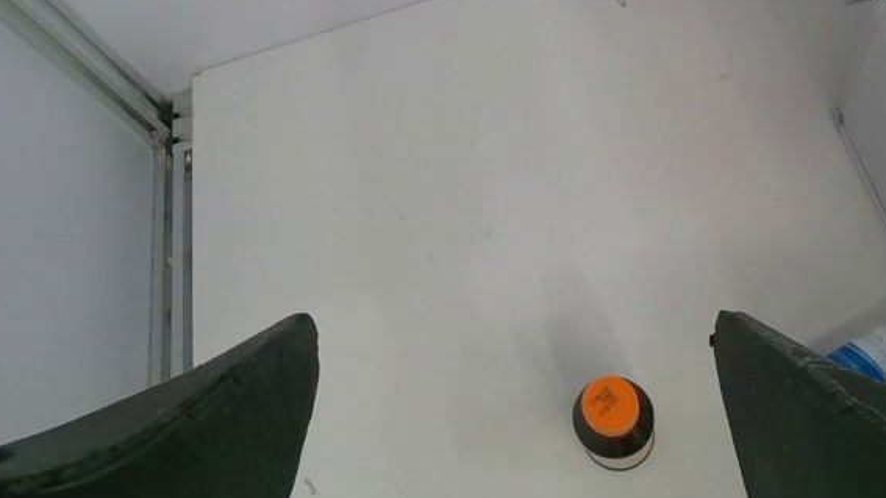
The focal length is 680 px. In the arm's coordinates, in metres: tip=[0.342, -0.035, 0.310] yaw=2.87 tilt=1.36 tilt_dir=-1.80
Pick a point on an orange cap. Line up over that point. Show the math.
Orange cap: pixel (610, 401)
Spot straight below the gripper: (611, 495)
Offset right in the image ≈ 0.008 m
Offset up in the image ≈ 0.033 m
Image right, in the arm's axes = (cos(yaw), sin(yaw)) = (cos(2.87), sin(2.87)) = (-0.963, 0.268)
Image up, in the arm's axes = (-sin(yaw), cos(yaw)) = (-0.268, -0.963)
Move = offset right * image right + offset up * image up = 0.008 * (-0.963, 0.268) + 0.033 * (-0.268, -0.963) = (-0.017, -0.030) m
Goal = tip + move = (0.342, -0.035) + (-0.017, -0.030) = (0.325, -0.065) m
Length of the move = sqrt((-0.017)^2 + (-0.030)^2) = 0.034 m
Lined up to begin with (within 0.02 m)? 0.034 >= 0.02, so no
